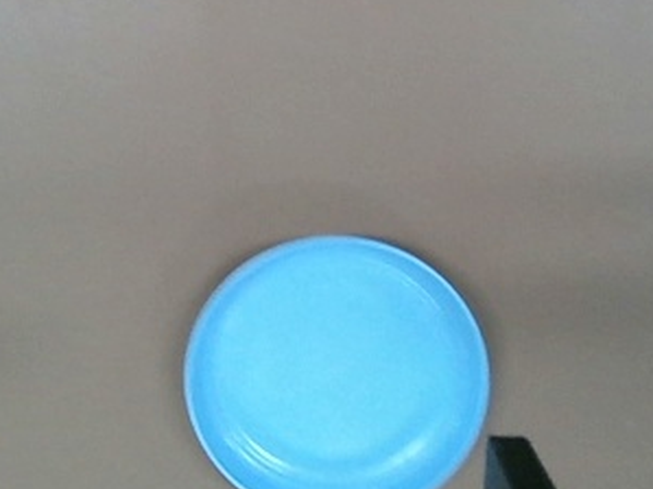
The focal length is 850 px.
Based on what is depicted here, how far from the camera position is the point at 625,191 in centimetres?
55.7

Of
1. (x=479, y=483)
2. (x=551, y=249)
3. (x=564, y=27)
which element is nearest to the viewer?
(x=564, y=27)

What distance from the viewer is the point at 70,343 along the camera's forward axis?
0.581 m

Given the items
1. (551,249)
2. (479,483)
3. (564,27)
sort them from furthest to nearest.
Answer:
(479,483)
(551,249)
(564,27)

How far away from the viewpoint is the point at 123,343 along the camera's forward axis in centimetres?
58.1

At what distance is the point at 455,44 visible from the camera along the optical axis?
1.749 feet

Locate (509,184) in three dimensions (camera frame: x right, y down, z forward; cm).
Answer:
(11.9, -4.0, 55.5)

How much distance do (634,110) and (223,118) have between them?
26.5 cm

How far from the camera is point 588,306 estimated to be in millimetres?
575

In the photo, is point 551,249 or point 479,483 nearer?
point 551,249

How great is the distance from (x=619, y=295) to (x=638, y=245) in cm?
3.6

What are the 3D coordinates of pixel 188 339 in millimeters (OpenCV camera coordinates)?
(-94, 63, 581)

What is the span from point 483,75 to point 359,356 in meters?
0.202

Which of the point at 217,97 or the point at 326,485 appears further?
the point at 326,485

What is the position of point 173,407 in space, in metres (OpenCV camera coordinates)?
(-0.105, 0.110, 0.592)

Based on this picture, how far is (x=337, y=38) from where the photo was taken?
0.532m

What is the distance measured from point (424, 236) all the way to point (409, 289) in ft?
0.117

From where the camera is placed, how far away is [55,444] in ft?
1.965

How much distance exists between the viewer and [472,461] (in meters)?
0.601

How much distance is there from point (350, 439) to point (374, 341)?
0.071 meters

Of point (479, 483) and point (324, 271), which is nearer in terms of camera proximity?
point (324, 271)

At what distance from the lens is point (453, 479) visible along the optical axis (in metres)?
0.604

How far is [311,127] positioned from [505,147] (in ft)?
0.416
